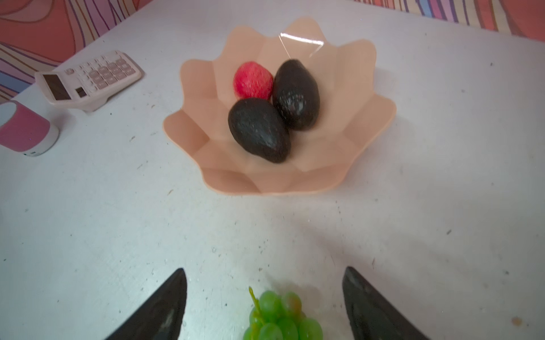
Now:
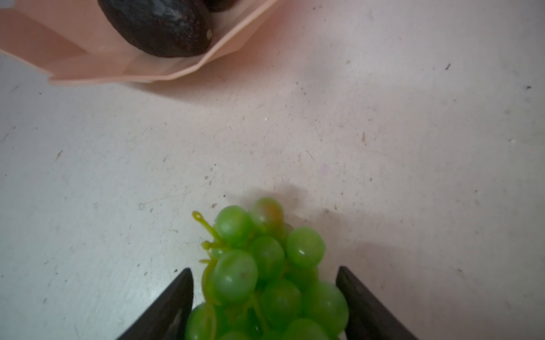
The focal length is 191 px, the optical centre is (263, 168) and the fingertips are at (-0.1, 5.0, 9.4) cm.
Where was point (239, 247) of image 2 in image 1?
[271, 322]
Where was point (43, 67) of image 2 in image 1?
[187, 152]
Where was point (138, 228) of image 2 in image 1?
[209, 265]
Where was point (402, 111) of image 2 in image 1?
[406, 253]
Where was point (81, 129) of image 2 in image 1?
[188, 179]
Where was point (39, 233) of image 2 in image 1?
[147, 241]
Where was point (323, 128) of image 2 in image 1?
[346, 243]
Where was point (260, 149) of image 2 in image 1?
[299, 241]
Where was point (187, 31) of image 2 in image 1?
[274, 153]
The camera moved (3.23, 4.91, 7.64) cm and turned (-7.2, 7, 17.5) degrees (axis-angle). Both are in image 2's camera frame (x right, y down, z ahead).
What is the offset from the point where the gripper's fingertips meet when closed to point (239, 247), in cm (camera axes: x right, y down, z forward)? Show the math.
Match in image 1: (271, 322)
Lens distortion: small
With the camera's turn undone = (271, 322) rotated by (7.2, -7, -17.5) degrees = (287, 280)
Disparity in x = 287 − 239 = 48 px
Pixels from centre = 287 − 263 = 24 px
Depth = (focal length × move right − pixels from centre × move ahead) ÷ disparity = (191 × 3.23 − 24 × 7.64) ÷ 48 = (616.93 − 183.36) ÷ 48 = 433.57 ÷ 48 = 9.0 cm
Right of the camera ≈ -1.1 cm
Down from the camera ≈ 3.5 cm
Offset = (right, down, depth) − fingertips = (-1.1, 3.5, 9.0) − (-0.1, 5.0, 9.4) = (-1.0, -1.5, -0.4) cm
Is that point where the fingertips would close? maybe
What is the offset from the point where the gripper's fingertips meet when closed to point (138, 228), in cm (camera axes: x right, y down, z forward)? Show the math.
Match in image 1: (209, 265)
Lens distortion: small
With the camera's turn undone = (209, 265) rotated by (7.2, -7, -17.5) degrees = (215, 254)
Disparity in x = 215 − 138 = 77 px
Pixels from centre = 215 − 263 = -48 px
Depth = (focal length × move right − pixels from centre × move ahead) ÷ disparity = (191 × 3.23 − (-48) × 7.64) ÷ 77 = (616.93 − (-366.72)) ÷ 77 = 983.65 ÷ 77 = 12.8 cm
Right of the camera ≈ -8.3 cm
Down from the camera ≈ 3.8 cm
Offset = (right, down, depth) − fingertips = (-8.3, 3.8, 12.8) − (-0.1, 5.0, 9.4) = (-8.2, -1.2, 3.4) cm
Is that point where the fingertips would close? no
